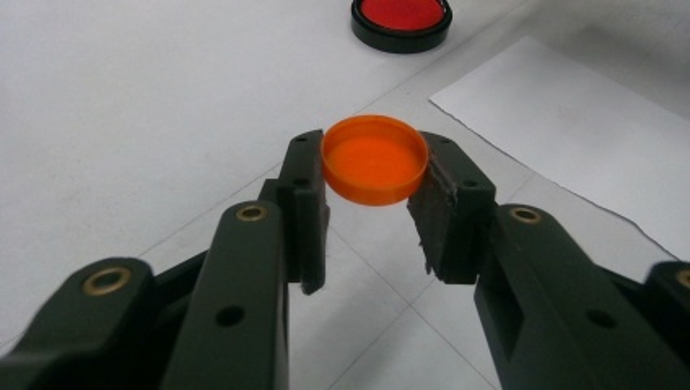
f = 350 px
* **distance between the shallow orange cap seen at (375,151) and the white paper sheet seen at (578,127):** 16.9 cm.
* **the shallow orange cap z distance from camera:** 8.8 cm.
* **the shallow orange cap width across:** 2.5 cm.
